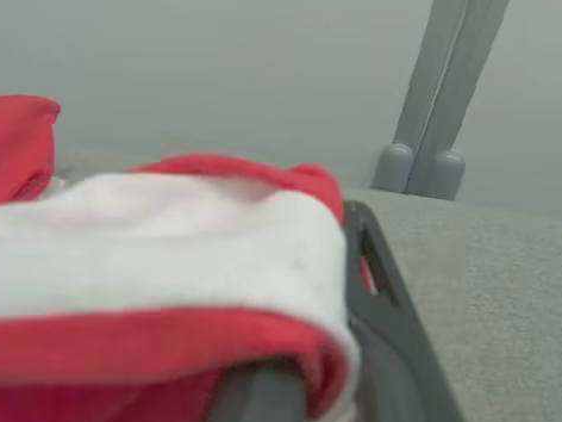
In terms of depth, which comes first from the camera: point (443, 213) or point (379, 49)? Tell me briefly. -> Point (443, 213), by the look of it.
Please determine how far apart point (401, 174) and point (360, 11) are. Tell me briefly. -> Roughly 200 mm.
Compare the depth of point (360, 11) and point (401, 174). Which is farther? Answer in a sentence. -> Point (401, 174) is the farther one.
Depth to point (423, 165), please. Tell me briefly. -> Around 688 mm.
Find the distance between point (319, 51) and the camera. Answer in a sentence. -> It's 612 mm away.
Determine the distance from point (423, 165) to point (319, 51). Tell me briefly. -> Around 189 mm.
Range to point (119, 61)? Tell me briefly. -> Estimated at 634 mm.
